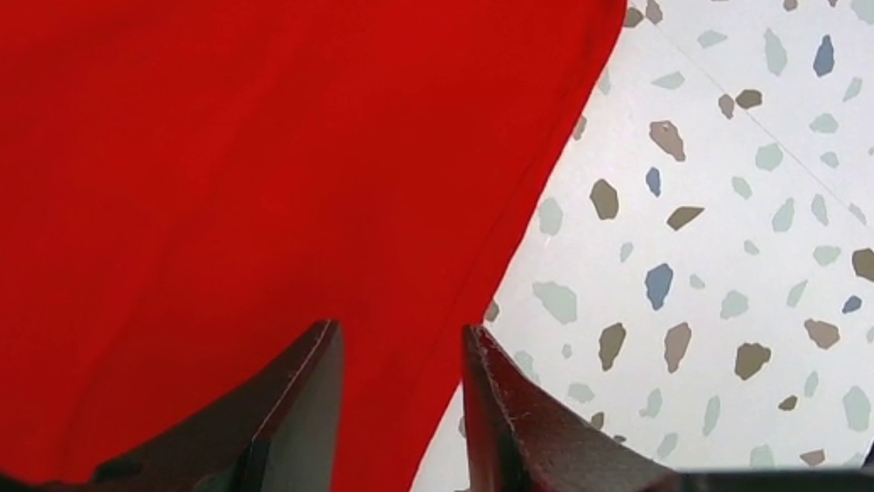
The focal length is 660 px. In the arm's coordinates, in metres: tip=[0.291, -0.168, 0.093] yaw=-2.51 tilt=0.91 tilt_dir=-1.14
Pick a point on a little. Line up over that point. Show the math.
Little: pixel (396, 355)
Spot straight below the gripper: (349, 308)
Offset right in the picture ~ 0.017 m
Offset up in the picture ~ -0.017 m
Picture right, in the arm's axes = (cos(yaw), sin(yaw)) = (cos(-2.51), sin(-2.51)) = (-0.807, -0.590)
Picture up, in the arm's axes = (-sin(yaw), cos(yaw)) = (0.590, -0.807)
Move = offset right * picture right + offset up * picture up = 0.017 * (-0.807, -0.590) + (-0.017) * (0.590, -0.807) = (-0.024, 0.004) m
Goal = tip + move = (0.291, -0.168) + (-0.024, 0.004) = (0.267, -0.164) m
Distance to move = sqrt((-0.024)**2 + 0.004**2) = 0.024 m
Already lined up (within 0.02 m)? 0.024 >= 0.02, so no
